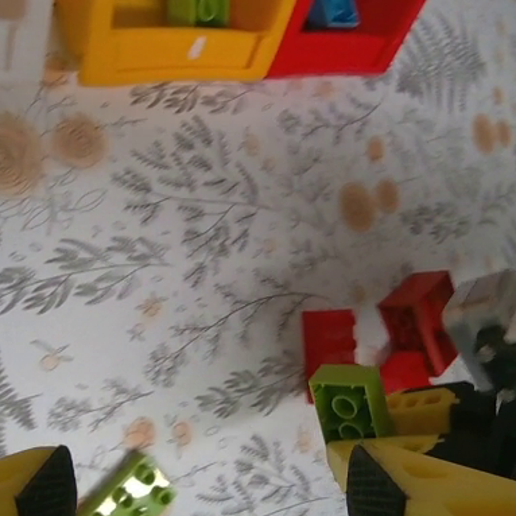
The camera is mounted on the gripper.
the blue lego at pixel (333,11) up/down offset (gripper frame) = 3.2 inches up
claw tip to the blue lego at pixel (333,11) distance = 14.3 inches
